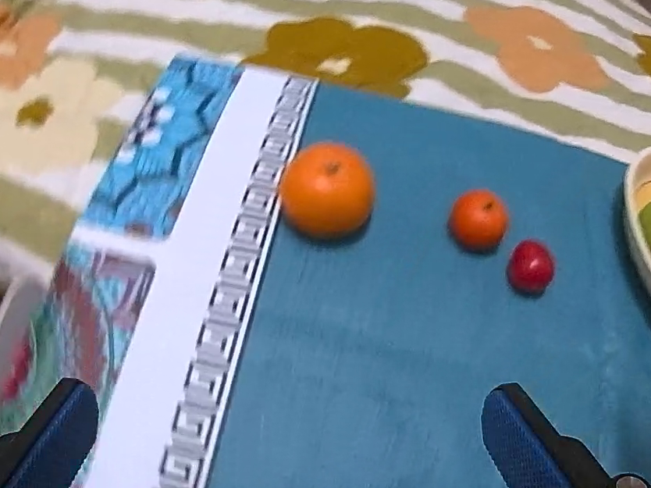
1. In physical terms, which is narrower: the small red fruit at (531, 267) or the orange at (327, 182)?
The small red fruit.
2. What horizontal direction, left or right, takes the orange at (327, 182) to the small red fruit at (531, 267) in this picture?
Right.
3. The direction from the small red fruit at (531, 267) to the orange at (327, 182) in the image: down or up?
Up.
